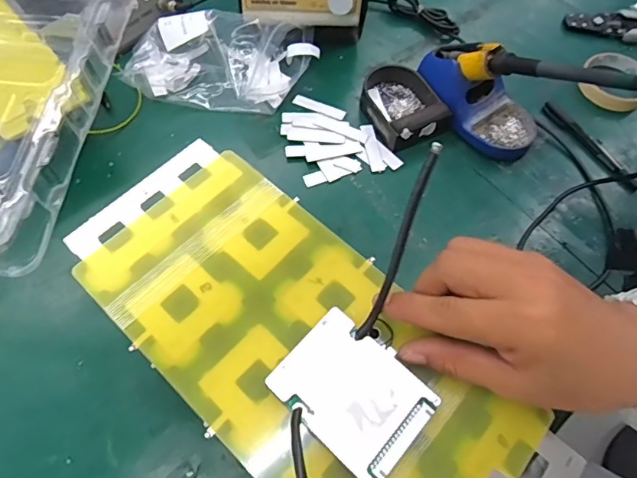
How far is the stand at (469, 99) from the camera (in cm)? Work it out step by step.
Edges: (455, 43), (507, 162)
True size ≈ 14.6 cm
Apparent size = √((507 − 455)² + (162 − 43)²) = 130 px
Focal length ≈ 490 px
Depth = focal length × true size / apparent size = 490 × 14.6 / 130 = 55.0 cm
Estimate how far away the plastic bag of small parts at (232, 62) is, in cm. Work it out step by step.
Edges: (136, 45), (300, 77)
True size ≈ 20.0 cm
Apparent size = √((300 − 136)² + (77 − 45)²) = 167 px
Depth = focal length × true size / apparent size = 490 × 20.0 / 167 = 58.7 cm
